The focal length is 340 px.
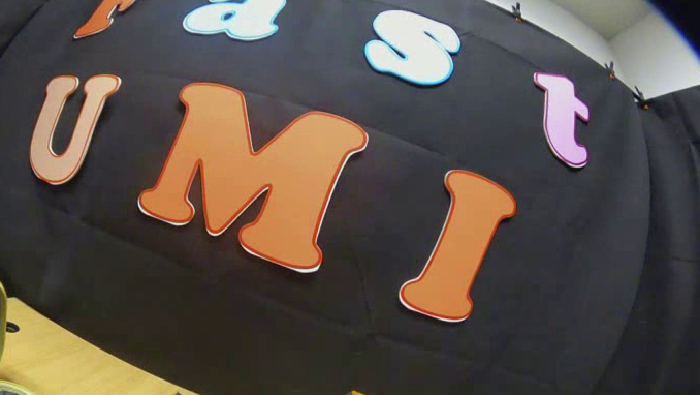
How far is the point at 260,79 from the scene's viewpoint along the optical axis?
0.572 meters

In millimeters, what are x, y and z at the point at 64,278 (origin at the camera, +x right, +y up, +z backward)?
(-573, -158, -493)

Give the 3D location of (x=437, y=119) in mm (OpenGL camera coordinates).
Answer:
(164, 165, -597)

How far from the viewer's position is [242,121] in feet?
1.823

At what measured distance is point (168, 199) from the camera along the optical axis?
1.731 ft

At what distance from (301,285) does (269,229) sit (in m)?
0.120

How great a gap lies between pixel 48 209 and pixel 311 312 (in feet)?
1.938

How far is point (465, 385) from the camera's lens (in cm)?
56.1

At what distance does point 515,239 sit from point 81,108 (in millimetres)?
897

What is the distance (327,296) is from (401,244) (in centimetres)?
15.7

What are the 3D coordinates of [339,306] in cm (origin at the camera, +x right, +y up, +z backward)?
(-1.3, -20.4, -54.6)

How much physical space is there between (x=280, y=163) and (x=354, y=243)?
0.190 metres

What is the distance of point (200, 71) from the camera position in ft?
1.847

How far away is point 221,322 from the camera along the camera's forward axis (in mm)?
524

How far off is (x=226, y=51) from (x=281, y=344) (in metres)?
0.628

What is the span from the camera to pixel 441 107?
602 mm

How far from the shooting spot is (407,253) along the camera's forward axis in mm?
564

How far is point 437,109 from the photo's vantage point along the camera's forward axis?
0.600 metres
